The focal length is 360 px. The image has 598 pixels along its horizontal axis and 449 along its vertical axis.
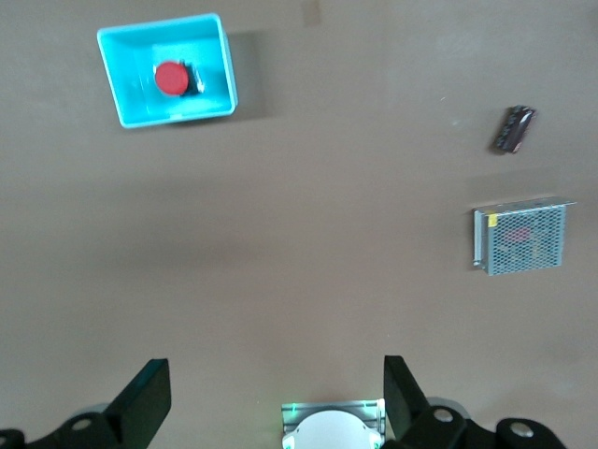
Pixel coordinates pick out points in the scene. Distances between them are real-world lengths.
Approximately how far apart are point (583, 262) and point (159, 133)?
2.267 ft

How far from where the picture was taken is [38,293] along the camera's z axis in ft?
1.972

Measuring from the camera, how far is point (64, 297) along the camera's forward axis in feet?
1.981

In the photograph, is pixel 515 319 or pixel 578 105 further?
pixel 515 319

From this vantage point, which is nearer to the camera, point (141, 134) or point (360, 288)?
point (141, 134)

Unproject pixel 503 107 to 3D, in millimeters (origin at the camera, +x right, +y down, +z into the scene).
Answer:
(283, -170, 504)

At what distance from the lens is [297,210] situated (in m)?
0.554

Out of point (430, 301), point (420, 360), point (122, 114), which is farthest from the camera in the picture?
point (420, 360)

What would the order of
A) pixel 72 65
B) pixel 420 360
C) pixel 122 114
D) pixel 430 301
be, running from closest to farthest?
pixel 122 114, pixel 72 65, pixel 430 301, pixel 420 360

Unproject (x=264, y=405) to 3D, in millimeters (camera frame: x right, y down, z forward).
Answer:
(-70, 333, 679)

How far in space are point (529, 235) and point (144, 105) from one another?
586mm

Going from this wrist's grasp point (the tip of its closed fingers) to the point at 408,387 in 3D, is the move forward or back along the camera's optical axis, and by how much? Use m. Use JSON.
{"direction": "back", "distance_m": 0.043}

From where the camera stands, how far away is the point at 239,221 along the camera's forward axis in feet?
1.836

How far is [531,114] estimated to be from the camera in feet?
1.591

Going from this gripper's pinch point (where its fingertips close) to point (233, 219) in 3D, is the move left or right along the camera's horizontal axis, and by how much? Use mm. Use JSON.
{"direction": "left", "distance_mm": 96}

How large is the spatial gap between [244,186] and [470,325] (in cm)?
44.8

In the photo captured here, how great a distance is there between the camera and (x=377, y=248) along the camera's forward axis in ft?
1.885

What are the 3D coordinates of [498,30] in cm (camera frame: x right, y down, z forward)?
(25.9, -26.1, 47.3)

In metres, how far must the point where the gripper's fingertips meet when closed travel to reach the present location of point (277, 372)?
0.530

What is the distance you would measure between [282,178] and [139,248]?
10.06 inches

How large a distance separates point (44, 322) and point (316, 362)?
0.478m

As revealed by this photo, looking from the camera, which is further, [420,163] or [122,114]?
[420,163]

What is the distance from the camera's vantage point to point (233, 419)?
691mm

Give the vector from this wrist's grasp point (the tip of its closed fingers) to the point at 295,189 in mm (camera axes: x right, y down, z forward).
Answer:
(1, -121, 379)

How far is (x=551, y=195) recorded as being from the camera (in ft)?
1.792

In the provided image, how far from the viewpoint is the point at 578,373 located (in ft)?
2.147

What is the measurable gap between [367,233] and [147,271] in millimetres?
361
